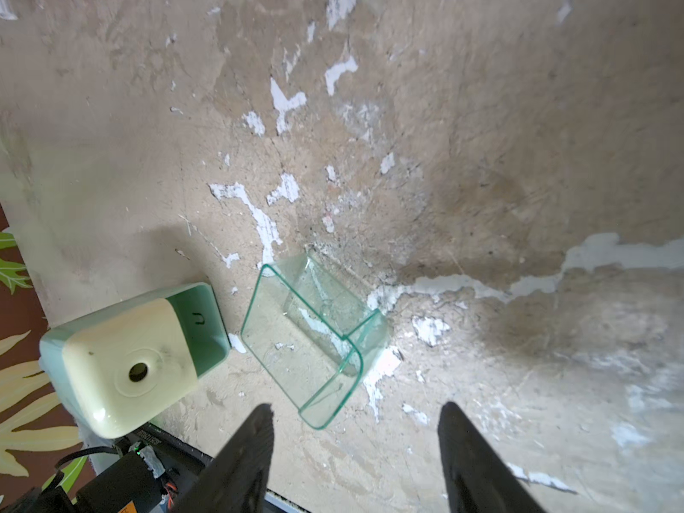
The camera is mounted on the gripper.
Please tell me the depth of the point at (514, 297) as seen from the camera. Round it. 0.10 m
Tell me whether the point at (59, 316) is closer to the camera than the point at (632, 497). No
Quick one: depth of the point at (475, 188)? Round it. 0.10 m
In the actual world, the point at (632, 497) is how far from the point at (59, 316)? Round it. 0.59 m
